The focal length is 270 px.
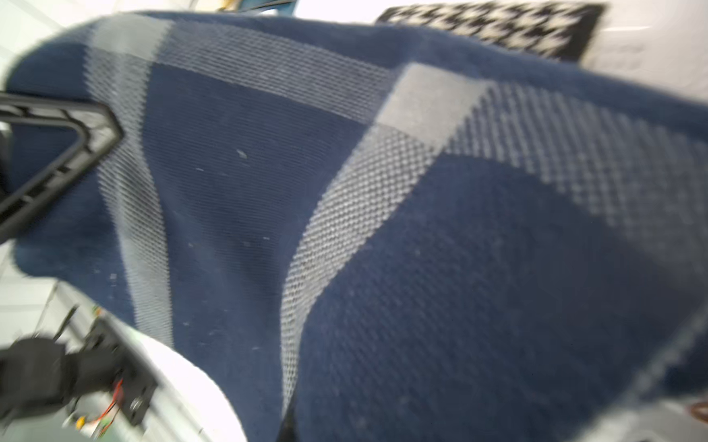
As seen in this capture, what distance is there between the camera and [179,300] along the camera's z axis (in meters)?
0.150

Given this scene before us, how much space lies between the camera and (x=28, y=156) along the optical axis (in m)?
0.116

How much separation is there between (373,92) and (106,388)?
1.841 ft

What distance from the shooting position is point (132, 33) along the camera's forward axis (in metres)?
0.115

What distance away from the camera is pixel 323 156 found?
101 millimetres

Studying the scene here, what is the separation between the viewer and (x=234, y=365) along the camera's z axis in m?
0.144

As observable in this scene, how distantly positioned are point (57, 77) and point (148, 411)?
444 millimetres

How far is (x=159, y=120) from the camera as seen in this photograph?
11.9 centimetres

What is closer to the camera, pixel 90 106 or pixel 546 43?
pixel 90 106

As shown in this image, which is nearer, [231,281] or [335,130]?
[335,130]

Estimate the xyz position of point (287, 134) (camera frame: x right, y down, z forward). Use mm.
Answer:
(-27, -33, 107)

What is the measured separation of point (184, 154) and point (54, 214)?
0.255ft

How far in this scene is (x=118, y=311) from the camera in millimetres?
152

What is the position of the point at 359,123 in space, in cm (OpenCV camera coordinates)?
(0.2, -3.2, 9.4)

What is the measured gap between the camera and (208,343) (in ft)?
0.494

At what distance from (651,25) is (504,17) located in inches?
4.79

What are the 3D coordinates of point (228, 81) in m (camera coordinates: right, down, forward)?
(-0.054, -0.056, 0.111)

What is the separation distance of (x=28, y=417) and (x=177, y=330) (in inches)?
14.47

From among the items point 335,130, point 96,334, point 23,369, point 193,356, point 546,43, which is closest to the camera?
point 335,130

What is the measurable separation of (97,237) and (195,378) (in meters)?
0.304

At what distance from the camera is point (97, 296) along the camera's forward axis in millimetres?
147

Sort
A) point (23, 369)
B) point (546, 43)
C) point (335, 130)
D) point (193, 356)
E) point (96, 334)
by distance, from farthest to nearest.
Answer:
1. point (96, 334)
2. point (23, 369)
3. point (546, 43)
4. point (193, 356)
5. point (335, 130)

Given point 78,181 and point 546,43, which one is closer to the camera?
point 78,181
